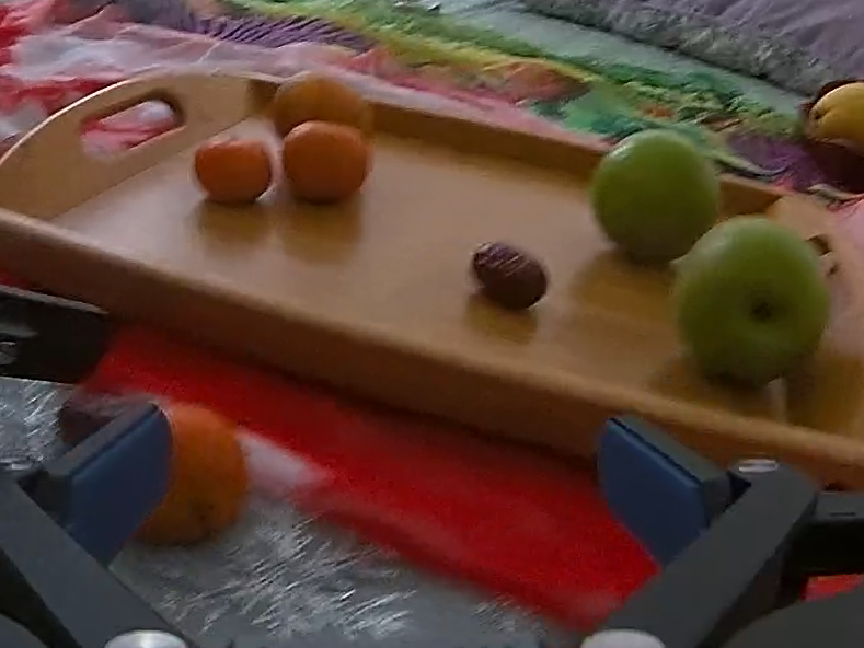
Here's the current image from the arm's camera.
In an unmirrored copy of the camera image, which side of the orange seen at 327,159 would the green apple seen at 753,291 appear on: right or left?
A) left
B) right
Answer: B) right
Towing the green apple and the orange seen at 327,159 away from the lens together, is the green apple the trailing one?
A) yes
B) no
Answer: A) yes
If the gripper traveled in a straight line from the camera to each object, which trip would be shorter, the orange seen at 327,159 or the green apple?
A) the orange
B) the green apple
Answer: B) the green apple
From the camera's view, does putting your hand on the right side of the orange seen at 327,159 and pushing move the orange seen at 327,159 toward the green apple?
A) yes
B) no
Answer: B) no
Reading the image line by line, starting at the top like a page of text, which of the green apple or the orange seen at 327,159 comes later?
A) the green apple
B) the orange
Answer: A) the green apple
